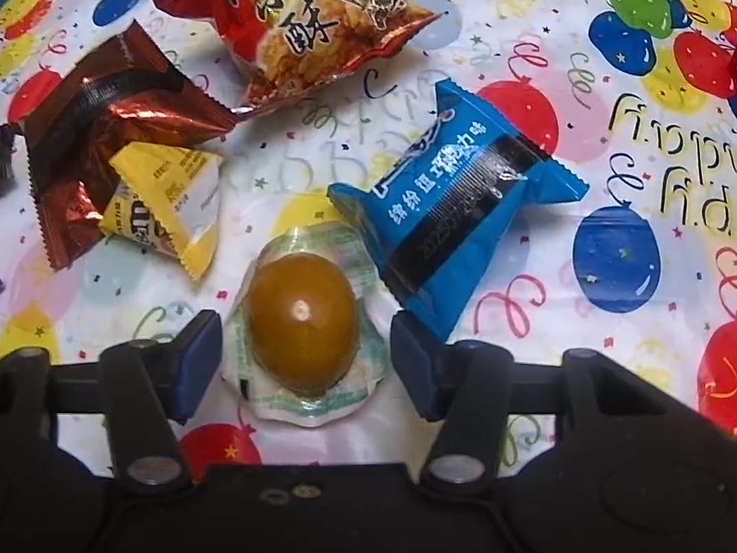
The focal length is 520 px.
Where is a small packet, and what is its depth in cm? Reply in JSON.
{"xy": [431, 222], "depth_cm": 15.8}
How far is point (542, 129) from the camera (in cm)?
20.7
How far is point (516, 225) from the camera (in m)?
0.186
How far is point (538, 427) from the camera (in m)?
0.146
